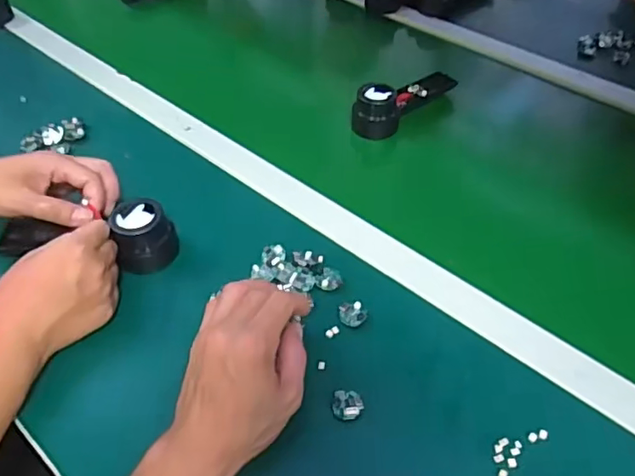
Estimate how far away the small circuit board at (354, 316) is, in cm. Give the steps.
Opposite edges: (338, 314), (367, 314)
Real size ≈ 2.6 cm
Size in pixels = 367 - 338 = 29 px
Focal length ≈ 570 px
Depth = focal length * real size / size in pixels = 570 * 2.6 / 29 = 51.1 cm
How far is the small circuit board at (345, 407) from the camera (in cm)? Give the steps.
Opposite edges: (331, 406), (364, 406)
Real size ≈ 2.6 cm
Size in pixels = 364 - 331 = 33 px
Depth = focal length * real size / size in pixels = 570 * 2.6 / 33 = 44.9 cm
